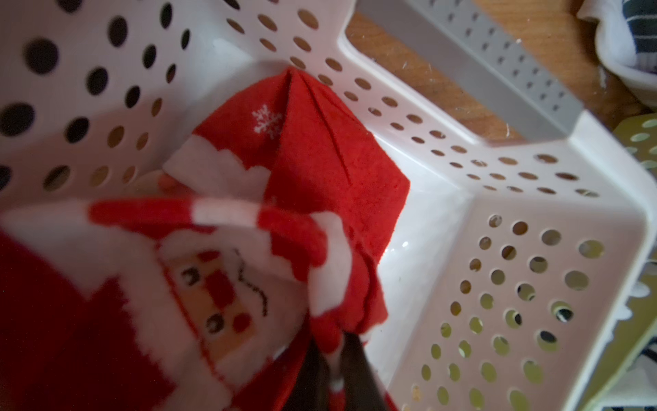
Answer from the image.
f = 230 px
**Question:** How far past the fingertips, in the pointing direction, is the white basket located at (468,183)? No need to be exact.
**Answer:** roughly 8 centimeters

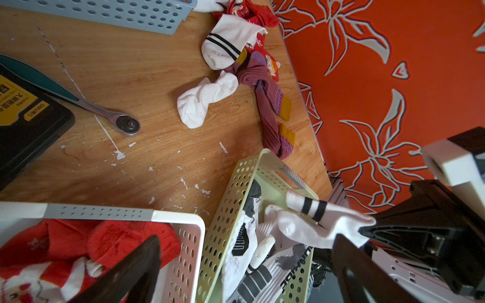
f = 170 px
**Question:** How far past the fingertips, in the pointing direction, is the white sock located at (233,33)? No need to be exact.
**Answer:** roughly 34 centimeters

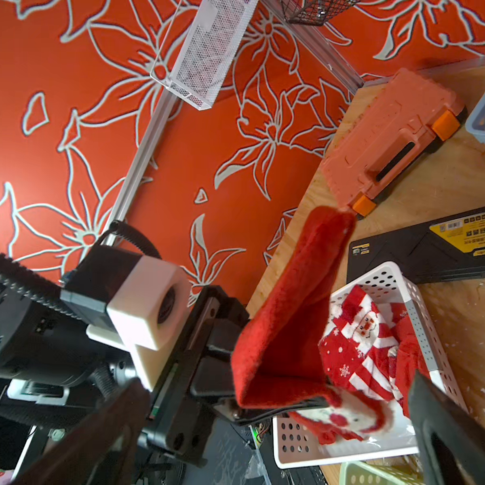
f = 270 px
**Question:** How far past the fingertips, in the pointing direction, is the black case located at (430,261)? No need to be exact.
**Answer:** roughly 29 centimeters

